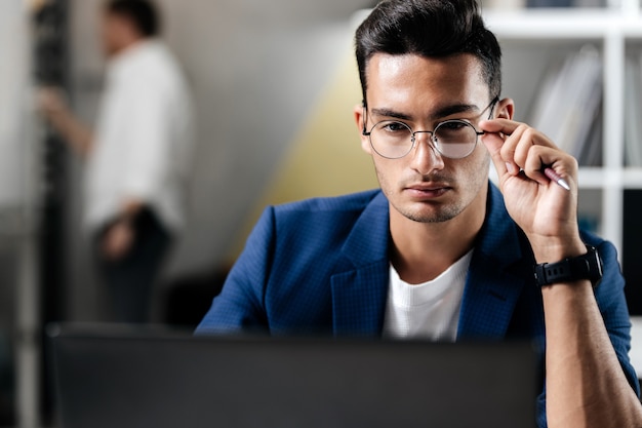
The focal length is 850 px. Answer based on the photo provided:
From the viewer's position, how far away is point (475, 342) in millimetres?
701

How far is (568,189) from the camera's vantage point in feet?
3.58

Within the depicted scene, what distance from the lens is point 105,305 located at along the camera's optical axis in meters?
3.87

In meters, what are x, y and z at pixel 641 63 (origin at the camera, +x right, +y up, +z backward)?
(0.88, 0.41, -2.34)

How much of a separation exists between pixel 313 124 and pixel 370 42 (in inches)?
98.3

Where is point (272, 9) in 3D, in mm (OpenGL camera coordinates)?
(-219, 919, -3826)

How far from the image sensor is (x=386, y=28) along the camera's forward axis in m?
1.13

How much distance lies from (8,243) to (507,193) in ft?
8.96

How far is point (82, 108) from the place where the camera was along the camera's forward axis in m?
3.85

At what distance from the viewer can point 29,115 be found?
3385 millimetres

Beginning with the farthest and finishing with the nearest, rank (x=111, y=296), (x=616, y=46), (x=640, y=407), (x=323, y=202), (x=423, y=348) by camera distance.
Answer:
(x=111, y=296)
(x=616, y=46)
(x=323, y=202)
(x=640, y=407)
(x=423, y=348)

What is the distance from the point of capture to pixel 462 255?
117cm

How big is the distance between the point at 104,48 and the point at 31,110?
529mm

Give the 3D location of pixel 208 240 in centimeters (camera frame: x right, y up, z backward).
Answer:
(-52, -12, -390)

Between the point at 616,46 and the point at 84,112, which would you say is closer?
the point at 616,46

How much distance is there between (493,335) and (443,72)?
0.35 meters

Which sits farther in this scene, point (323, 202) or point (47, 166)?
point (47, 166)

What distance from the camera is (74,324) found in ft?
12.3

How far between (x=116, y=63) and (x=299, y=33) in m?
0.83

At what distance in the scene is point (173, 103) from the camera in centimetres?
331

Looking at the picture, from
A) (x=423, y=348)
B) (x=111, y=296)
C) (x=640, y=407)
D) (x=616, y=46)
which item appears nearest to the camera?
(x=423, y=348)

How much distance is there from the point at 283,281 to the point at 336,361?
1.62ft
